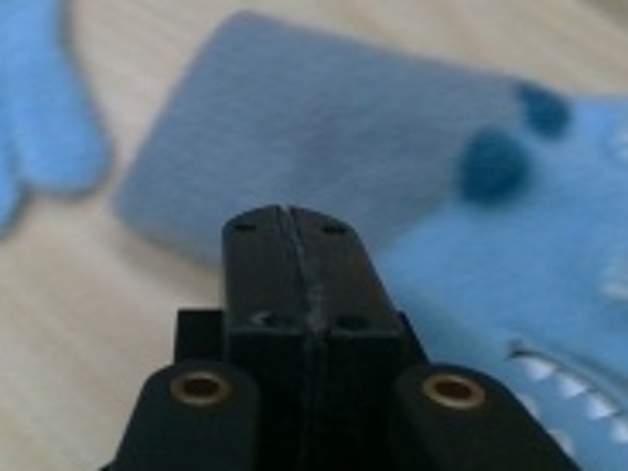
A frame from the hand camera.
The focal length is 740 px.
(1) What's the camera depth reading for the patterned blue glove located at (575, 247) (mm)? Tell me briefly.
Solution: 140 mm from the camera.
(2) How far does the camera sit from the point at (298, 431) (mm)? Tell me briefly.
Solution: It's about 76 mm away.
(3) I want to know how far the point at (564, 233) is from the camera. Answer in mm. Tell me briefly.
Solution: Estimated at 141 mm.
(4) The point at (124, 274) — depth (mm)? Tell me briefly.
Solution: It's 142 mm away.
